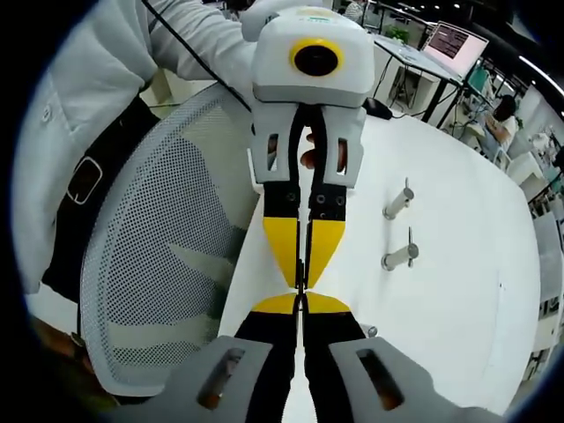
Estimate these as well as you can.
Looking at this photo, what's the depth of the spot at pixel [143, 238]? In inches, please. No need to be exact. Reply in plain English.
Seen from the camera, the spot at pixel [143, 238] lies at a depth of 6 inches.
Tell me the distance between the camera and the spot at pixel [435, 161]. In inches, please. No need to be exact. Reply in plain English.
In camera coordinates, the spot at pixel [435, 161] has a depth of 14 inches.
How much larger is the depth of the spot at pixel [243, 224] than that of the spot at pixel [313, 307]? In inches, please. No need to be exact. Reply in plain English.
The range offset of the spot at pixel [243, 224] beyond the spot at pixel [313, 307] is 8 inches.
Is the spot at pixel [359, 221] farther from the camera than the spot at pixel [327, 80]? (yes/no)
yes
